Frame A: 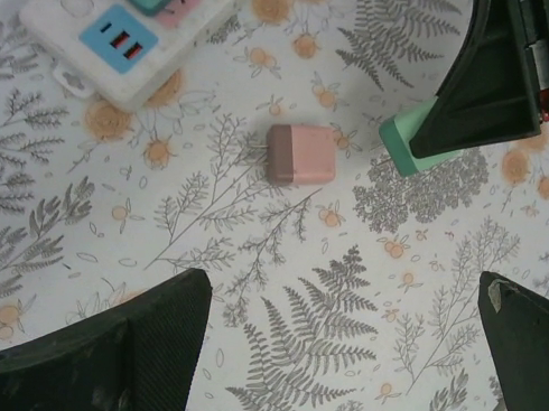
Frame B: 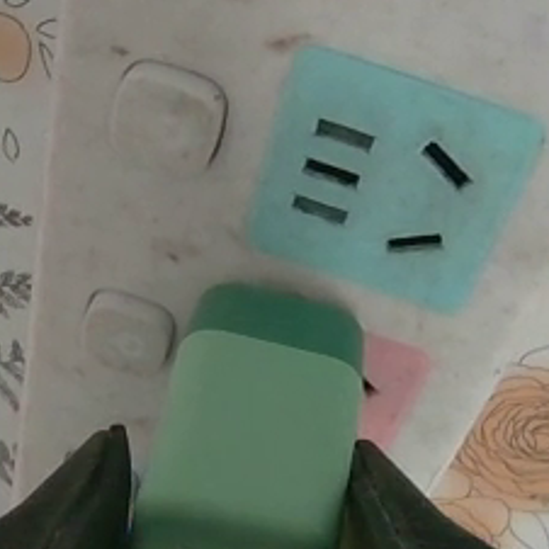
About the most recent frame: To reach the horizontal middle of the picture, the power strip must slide left.
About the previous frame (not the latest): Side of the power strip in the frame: left.
